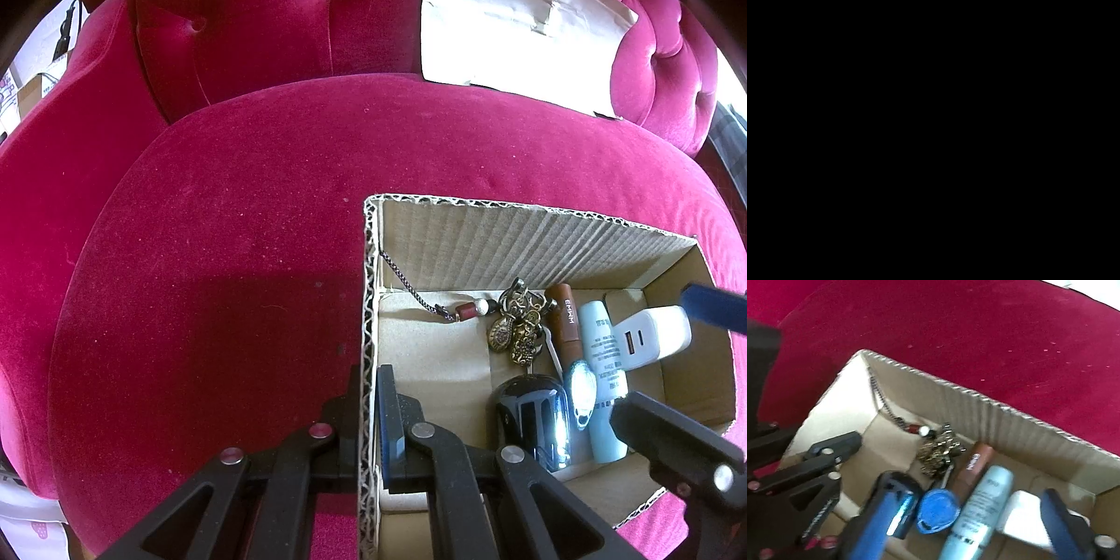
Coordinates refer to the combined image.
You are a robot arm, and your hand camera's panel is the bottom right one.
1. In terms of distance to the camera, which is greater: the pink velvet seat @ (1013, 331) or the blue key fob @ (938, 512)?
The more distant is the pink velvet seat.
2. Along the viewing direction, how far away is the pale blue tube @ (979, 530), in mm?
The camera is 145 mm from the pale blue tube @ (979, 530).
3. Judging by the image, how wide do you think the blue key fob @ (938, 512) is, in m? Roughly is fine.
0.03 m, roughly.
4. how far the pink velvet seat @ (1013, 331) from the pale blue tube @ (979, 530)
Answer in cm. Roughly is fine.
Around 20 cm.
